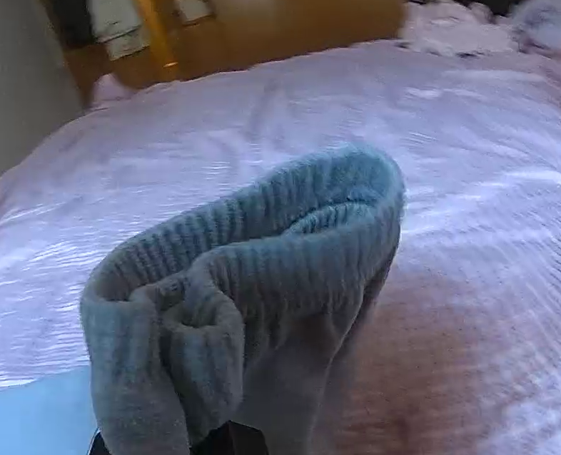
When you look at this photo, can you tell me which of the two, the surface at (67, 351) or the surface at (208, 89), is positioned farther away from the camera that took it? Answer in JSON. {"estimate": "surface at (208, 89)"}
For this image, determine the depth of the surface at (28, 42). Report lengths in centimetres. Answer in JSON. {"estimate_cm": 284.6}
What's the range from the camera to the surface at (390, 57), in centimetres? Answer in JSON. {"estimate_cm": 117.9}
